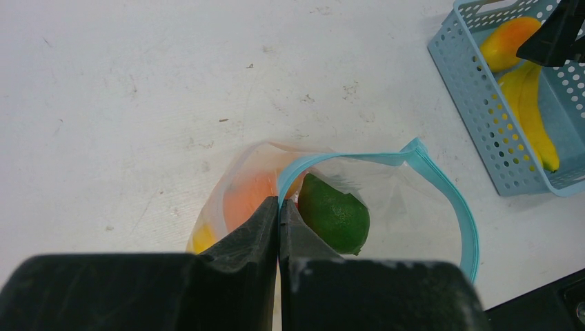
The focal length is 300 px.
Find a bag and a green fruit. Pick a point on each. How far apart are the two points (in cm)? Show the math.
Bag: at (411, 198), depth ≈ 42.0 cm
Green fruit: at (334, 213), depth ≈ 27.8 cm
Difference in the image plane ≈ 13.0 cm
Depth difference = 42.0 − 27.8 = 14.2 cm
Total distance = √(difference in the image plane² + depth difference²) = √(13.0² + 14.2²) = 19.3 cm
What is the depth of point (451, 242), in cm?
41.3
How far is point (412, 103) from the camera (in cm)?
45.8
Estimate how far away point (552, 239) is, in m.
0.437
